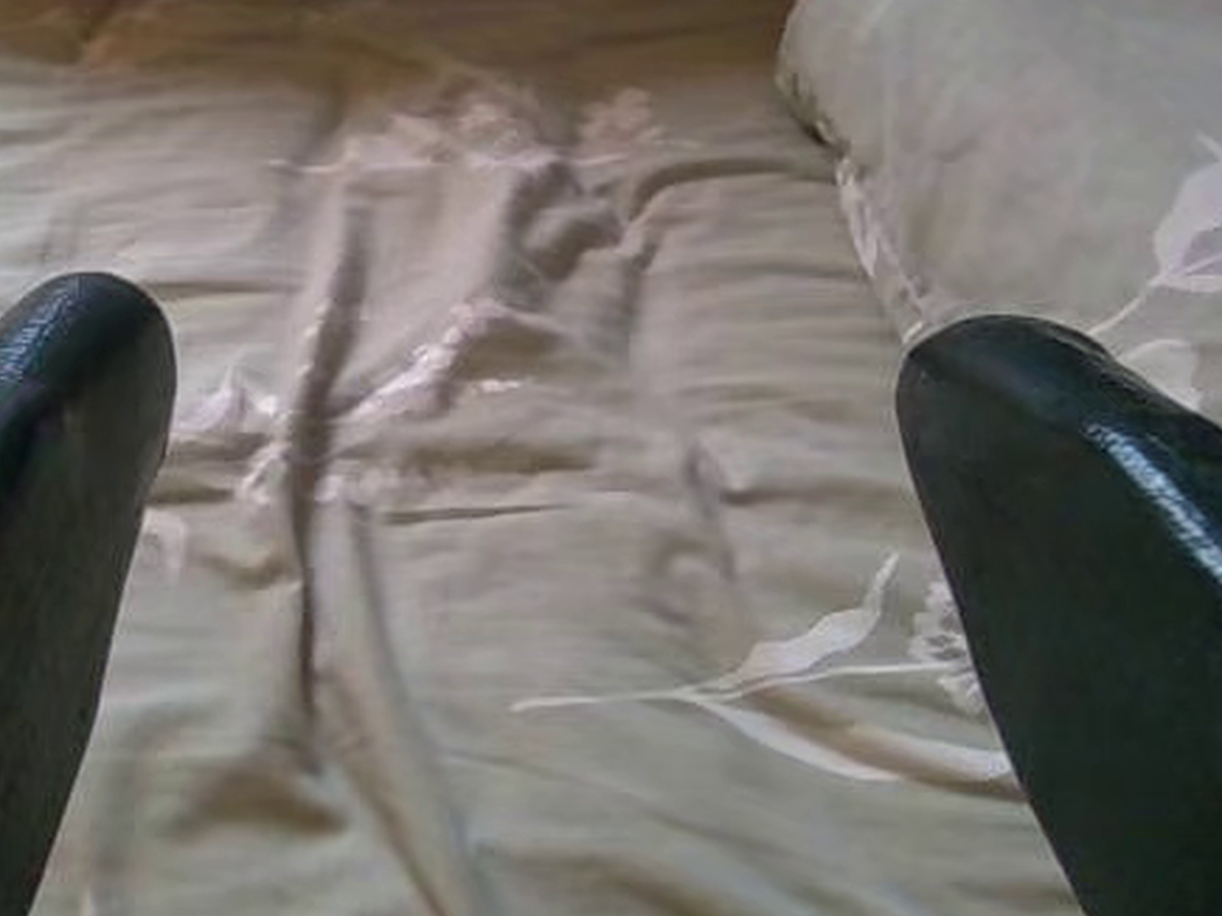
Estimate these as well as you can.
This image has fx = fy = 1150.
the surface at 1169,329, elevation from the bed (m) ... 0.099
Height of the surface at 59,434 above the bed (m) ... 0.289
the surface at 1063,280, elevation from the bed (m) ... 0.076
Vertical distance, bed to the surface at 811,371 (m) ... 0.000
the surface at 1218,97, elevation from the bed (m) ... 0.110
